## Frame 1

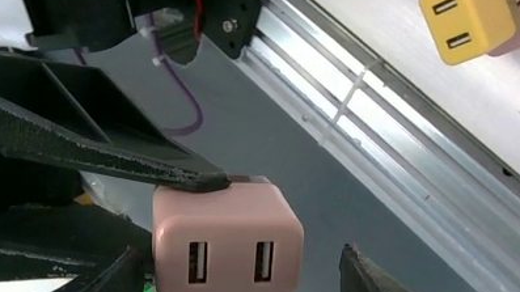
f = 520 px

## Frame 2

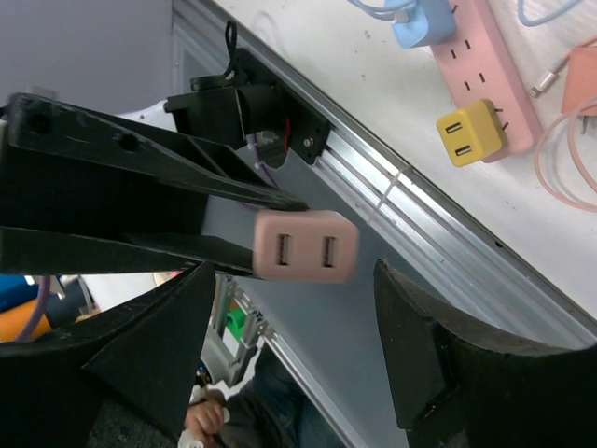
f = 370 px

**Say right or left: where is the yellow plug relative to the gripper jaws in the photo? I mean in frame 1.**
Right

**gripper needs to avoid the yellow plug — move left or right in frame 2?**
Left

